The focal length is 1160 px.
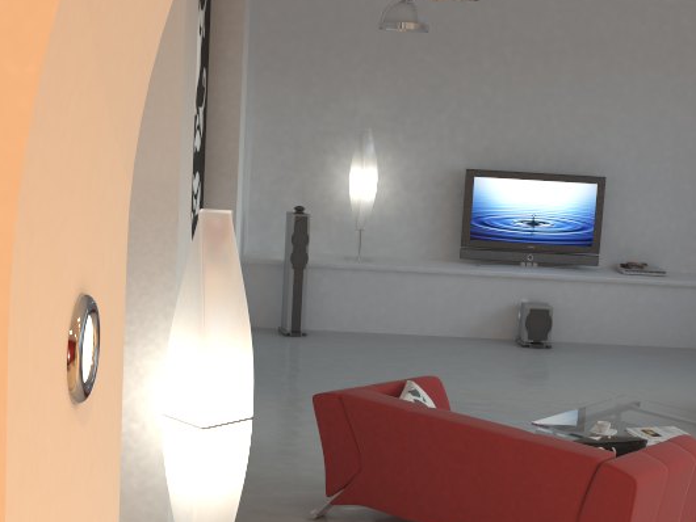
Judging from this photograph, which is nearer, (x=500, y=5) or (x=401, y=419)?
(x=401, y=419)

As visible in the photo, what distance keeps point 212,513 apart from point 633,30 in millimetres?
8398

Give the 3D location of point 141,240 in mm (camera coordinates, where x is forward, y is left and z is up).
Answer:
(4266, 748, 74)

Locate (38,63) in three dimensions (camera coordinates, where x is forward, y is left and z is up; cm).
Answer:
(83, 22, 14)

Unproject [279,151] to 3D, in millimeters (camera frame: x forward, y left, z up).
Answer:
(11298, 662, 1059)

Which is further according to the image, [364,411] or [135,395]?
[364,411]

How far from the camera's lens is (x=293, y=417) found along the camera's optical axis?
7967mm

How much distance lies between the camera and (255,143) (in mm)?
11284

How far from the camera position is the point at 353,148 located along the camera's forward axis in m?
11.3

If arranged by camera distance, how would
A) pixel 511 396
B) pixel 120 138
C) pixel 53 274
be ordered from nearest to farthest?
pixel 53 274
pixel 120 138
pixel 511 396

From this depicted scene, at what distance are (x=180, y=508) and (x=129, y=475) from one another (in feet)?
1.17

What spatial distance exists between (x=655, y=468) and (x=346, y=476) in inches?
64.2

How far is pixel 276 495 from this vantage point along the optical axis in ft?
21.1

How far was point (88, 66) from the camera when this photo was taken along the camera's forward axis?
983 mm

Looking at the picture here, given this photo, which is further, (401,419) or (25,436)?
(401,419)

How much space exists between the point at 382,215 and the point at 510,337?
1726 mm

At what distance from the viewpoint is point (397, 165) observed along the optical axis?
11335mm

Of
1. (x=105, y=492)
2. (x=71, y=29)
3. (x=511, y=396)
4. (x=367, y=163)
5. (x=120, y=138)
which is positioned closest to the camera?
(x=71, y=29)

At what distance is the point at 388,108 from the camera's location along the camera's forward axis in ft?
36.9

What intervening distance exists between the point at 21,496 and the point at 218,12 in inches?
245

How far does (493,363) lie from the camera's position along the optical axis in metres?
9.91

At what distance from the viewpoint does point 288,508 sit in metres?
6.23

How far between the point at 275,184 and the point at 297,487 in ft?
17.1
